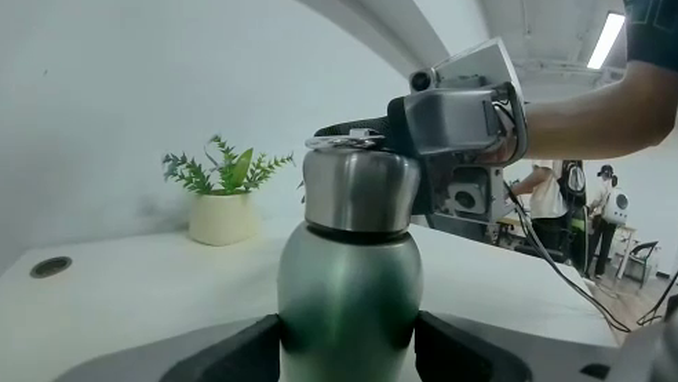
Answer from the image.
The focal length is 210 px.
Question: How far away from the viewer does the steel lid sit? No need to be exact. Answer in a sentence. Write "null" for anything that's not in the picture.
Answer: The depth is 66 mm.

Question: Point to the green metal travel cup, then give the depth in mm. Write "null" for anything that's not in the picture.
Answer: x=349, y=320, 68 mm

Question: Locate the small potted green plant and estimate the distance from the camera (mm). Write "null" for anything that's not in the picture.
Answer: x=223, y=207, 288 mm

